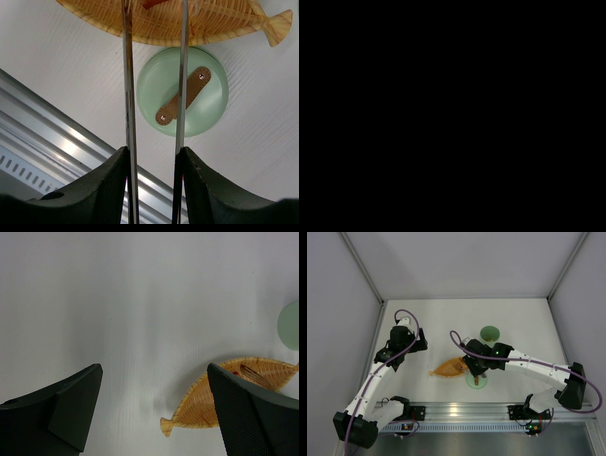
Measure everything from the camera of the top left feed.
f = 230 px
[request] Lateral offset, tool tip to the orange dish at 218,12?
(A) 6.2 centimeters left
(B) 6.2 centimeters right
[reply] (B) 6.2 centimeters right
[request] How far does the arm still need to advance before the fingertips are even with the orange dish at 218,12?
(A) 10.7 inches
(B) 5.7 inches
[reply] (B) 5.7 inches
